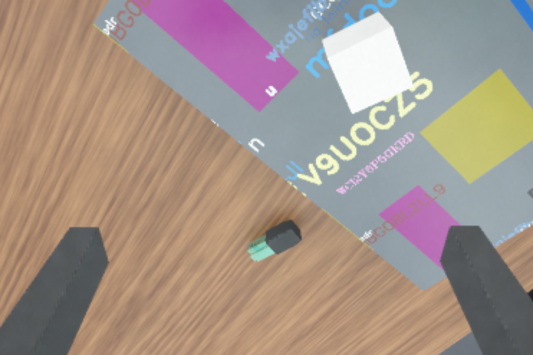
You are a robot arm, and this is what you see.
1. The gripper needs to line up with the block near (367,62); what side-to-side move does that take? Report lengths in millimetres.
36 millimetres to the right
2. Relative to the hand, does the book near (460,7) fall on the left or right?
right
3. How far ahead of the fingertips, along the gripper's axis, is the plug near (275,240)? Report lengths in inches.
approx. 4.9 inches
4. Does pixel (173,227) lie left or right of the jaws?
left
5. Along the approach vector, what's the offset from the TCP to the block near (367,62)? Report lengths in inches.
approx. 3.3 inches
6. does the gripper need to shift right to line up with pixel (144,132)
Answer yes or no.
no
